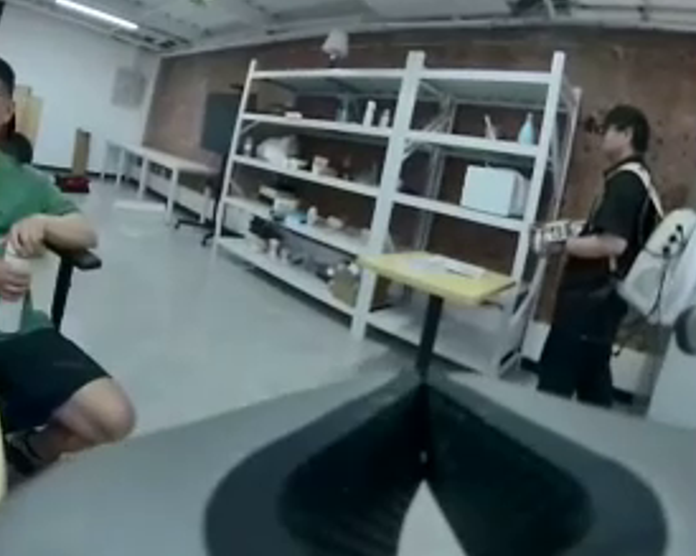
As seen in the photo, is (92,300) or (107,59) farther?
(107,59)

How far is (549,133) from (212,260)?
3.035 metres

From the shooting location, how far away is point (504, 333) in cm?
198.6

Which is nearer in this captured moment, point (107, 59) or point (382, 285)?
point (382, 285)

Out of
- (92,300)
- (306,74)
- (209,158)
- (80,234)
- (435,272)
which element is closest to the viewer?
(80,234)

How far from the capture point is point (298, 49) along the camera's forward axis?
3750 mm

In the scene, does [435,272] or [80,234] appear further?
[435,272]

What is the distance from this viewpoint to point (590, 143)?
2046 millimetres

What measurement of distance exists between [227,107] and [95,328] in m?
2.912

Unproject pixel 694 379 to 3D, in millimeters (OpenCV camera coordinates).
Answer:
(1584, 582, 1401)

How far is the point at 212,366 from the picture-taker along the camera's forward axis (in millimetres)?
1966

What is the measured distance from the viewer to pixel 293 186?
376.8 cm

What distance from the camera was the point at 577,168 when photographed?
2.123 m

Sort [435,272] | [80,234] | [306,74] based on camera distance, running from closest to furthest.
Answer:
1. [80,234]
2. [435,272]
3. [306,74]

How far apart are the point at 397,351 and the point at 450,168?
1376 mm

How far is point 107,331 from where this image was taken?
2005mm

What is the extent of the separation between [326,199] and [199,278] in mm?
1299

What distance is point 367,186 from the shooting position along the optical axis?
267.9 cm

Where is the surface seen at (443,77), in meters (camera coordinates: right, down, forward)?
(0.565, -1.216, 2.053)

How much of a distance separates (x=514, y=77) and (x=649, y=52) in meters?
1.061

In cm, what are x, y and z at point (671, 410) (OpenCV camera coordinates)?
(150.9, 73.6, 148.2)

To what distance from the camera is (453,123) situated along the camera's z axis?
2637 mm

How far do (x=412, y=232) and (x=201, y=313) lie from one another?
5.261 ft
